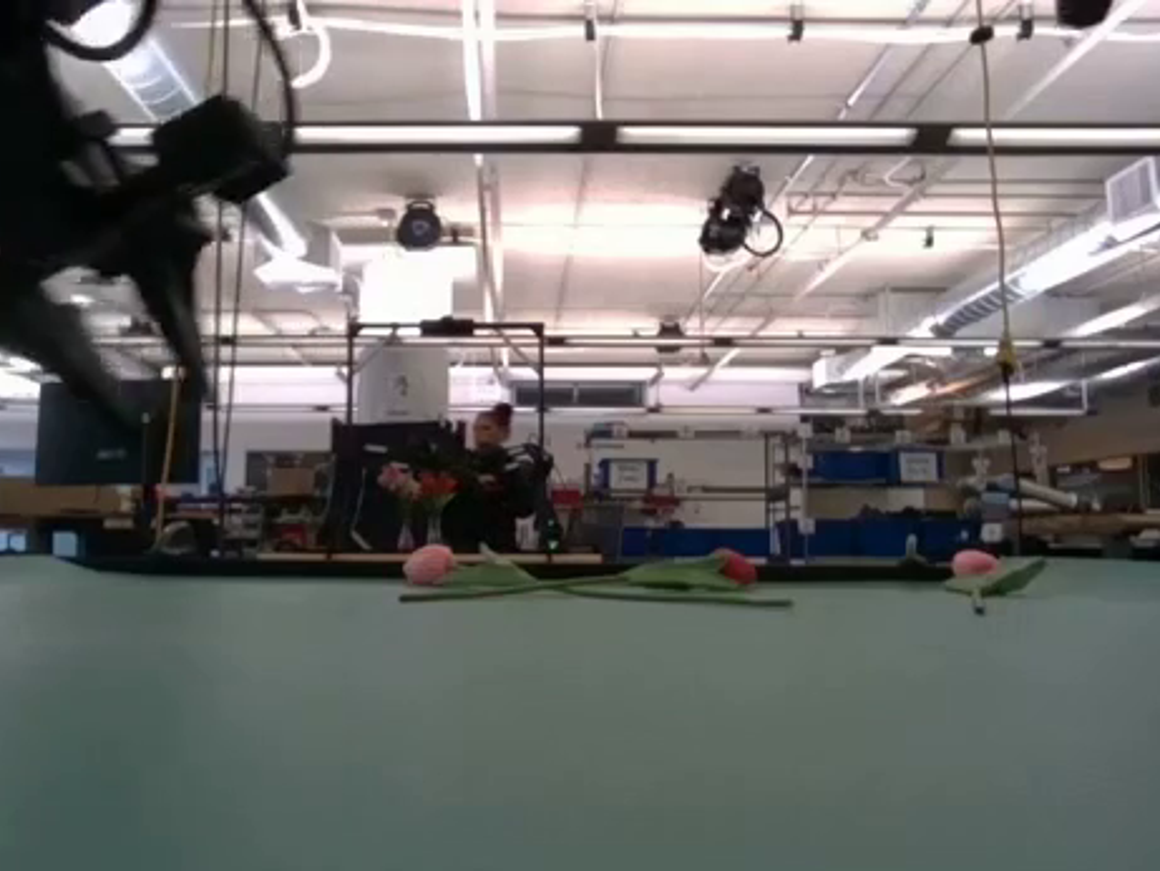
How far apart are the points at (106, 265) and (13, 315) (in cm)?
10.0
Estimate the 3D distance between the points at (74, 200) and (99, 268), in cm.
7.4
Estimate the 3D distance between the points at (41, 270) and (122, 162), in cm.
6.0
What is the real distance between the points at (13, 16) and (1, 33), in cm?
1.5
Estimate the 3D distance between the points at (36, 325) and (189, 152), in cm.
9.5
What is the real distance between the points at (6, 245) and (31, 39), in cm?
8.4
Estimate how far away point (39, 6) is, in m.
0.327
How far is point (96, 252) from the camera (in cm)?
40.2
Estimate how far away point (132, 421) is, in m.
0.353
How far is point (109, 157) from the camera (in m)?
0.360
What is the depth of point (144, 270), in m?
0.324
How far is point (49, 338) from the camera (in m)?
0.332
